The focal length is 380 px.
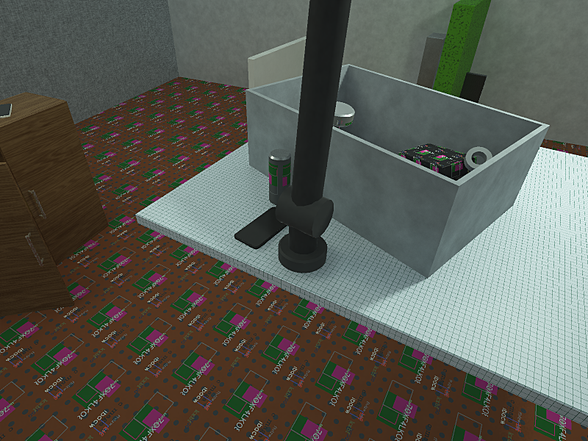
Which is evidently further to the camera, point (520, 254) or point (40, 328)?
point (40, 328)

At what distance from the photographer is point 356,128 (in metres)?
1.271

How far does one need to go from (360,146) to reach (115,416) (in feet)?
4.300

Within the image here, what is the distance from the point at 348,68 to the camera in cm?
119.6

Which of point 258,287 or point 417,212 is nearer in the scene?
point 417,212

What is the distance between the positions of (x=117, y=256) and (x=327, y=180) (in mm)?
1569

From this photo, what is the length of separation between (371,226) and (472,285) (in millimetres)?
231

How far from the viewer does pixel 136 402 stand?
4.675 feet

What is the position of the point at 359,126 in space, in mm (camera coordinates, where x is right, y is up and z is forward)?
(216, 310, 1254)

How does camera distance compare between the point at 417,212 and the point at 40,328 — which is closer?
the point at 417,212

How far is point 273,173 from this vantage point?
90.2cm

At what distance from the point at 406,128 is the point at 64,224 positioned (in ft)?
5.713

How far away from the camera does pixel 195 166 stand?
111.34 inches

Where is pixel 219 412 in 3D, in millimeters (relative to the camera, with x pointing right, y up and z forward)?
(-274, -706, 1403)

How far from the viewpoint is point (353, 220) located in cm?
87.1

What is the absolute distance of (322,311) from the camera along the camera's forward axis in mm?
1790

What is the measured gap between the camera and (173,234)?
34.54 inches
